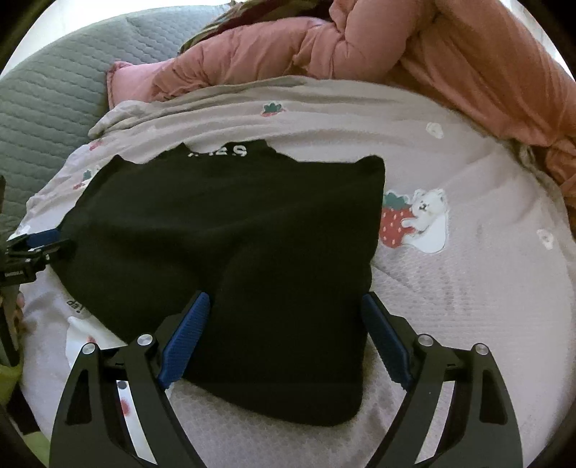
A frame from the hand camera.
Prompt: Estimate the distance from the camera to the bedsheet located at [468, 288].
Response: That's 12.5 centimetres.

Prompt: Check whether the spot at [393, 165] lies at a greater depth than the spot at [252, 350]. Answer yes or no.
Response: yes

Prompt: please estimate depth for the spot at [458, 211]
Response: The spot at [458, 211] sits about 17.2 centimetres away.

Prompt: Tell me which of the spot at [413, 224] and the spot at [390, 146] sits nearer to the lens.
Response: The spot at [413, 224], it seems.

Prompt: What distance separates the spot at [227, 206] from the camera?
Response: Somewhere near 18.1 centimetres.

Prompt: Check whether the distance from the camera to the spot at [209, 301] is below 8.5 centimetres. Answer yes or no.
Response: no

